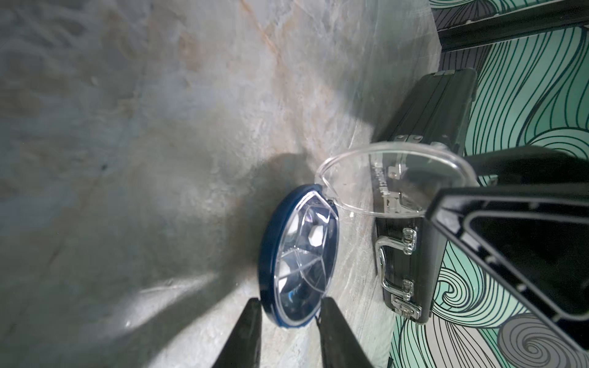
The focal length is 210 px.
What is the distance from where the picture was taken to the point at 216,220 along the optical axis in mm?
91

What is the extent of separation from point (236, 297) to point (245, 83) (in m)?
0.098

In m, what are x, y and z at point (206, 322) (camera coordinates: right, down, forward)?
(-0.039, 0.059, 0.095)

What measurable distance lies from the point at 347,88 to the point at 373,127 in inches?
2.52

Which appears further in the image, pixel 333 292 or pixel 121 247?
pixel 333 292

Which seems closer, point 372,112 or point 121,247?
point 121,247

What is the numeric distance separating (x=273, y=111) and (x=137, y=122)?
0.060m

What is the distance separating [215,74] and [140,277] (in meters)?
0.075

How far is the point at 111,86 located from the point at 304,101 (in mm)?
89

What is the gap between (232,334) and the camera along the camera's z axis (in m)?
0.070

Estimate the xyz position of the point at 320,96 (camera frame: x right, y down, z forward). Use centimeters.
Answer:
(1.9, -5.5, 13.4)

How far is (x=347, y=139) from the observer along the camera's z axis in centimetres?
17.1

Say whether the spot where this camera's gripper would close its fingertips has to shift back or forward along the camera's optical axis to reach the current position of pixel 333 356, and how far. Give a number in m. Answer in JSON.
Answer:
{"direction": "back", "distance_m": 0.027}

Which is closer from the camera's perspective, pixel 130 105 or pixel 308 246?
pixel 130 105

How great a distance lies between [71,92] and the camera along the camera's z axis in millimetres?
54

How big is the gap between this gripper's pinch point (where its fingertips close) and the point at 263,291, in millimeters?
14

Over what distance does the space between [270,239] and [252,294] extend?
0.113 ft

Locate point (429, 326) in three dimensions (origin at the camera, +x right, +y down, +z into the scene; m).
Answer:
(0.353, 0.332, 0.521)

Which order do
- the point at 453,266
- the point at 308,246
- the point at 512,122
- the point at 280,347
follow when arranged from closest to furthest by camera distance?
the point at 308,246, the point at 280,347, the point at 512,122, the point at 453,266

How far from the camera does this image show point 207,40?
0.077m

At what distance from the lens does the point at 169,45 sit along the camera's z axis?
68mm

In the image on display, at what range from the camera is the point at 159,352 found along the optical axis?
81 mm

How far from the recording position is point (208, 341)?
0.098 metres

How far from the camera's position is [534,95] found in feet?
1.195

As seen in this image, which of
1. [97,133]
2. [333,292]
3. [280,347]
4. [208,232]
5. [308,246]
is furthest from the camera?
[333,292]

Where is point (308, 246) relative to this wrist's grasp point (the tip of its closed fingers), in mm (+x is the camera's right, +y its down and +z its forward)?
(10, -17, 26)

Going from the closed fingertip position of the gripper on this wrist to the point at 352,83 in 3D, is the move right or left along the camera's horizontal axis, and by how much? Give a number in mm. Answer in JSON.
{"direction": "right", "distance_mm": 48}
